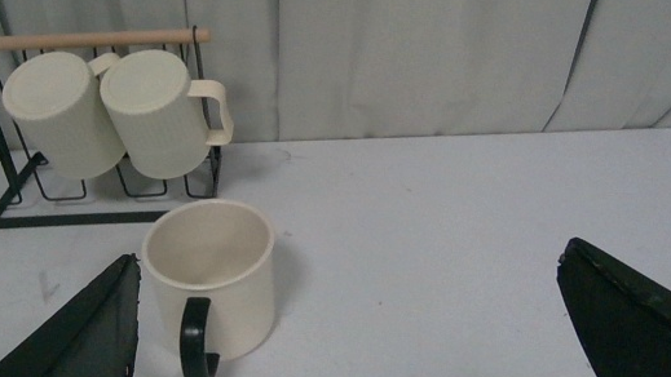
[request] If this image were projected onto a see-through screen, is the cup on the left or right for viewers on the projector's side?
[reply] left
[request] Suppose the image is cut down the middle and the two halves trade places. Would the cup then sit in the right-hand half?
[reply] yes
